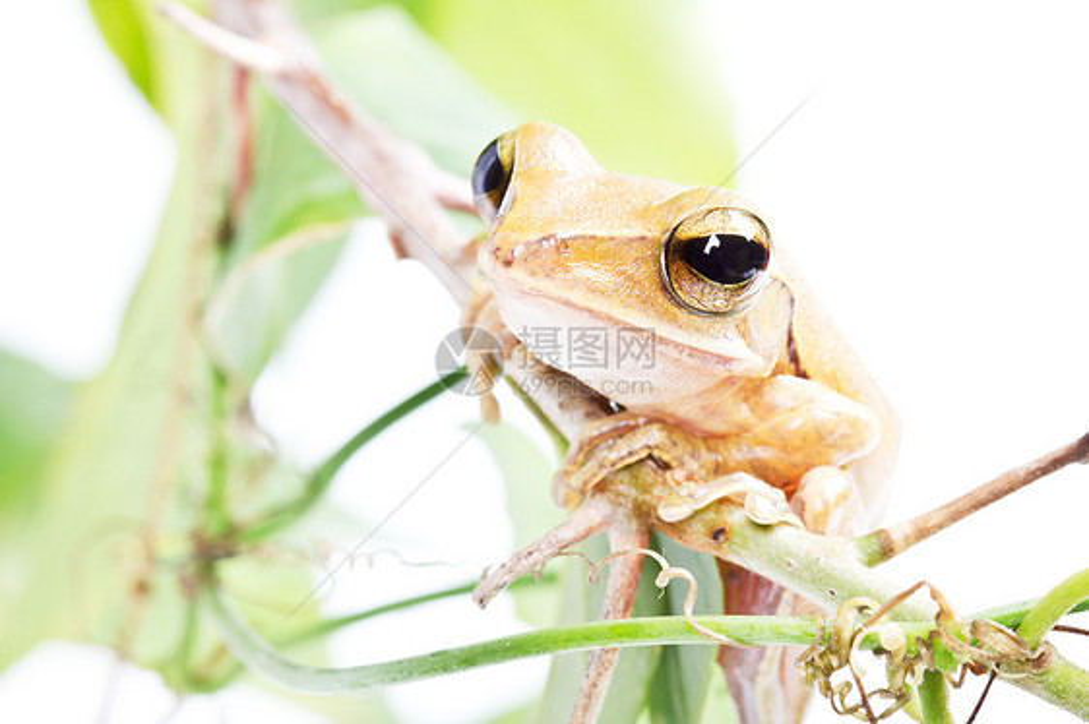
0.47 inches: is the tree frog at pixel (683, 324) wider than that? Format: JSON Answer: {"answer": true}
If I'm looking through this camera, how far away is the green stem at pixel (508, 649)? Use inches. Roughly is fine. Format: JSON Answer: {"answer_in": 4}
